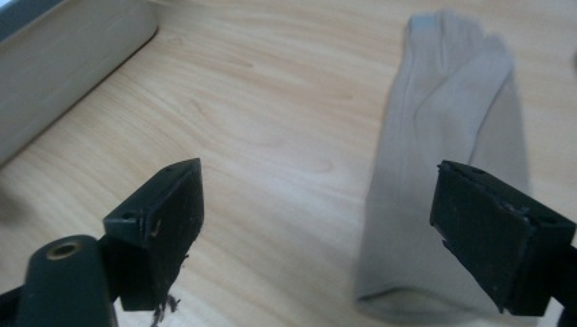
I need the actual distance from the point at [184, 40] to the point at [91, 142], not the on-screen one.
Answer: They're about 0.139 m apart.
Is it the point at [413, 180] or the point at [91, 142] that's closer to the camera?
Answer: the point at [413, 180]
how far away is the point at [313, 260] from the camera in this shot
Answer: Estimated at 0.172 m.
Distance between the point at [173, 48] and the point at [429, 266] please
Answer: Around 0.299 m.
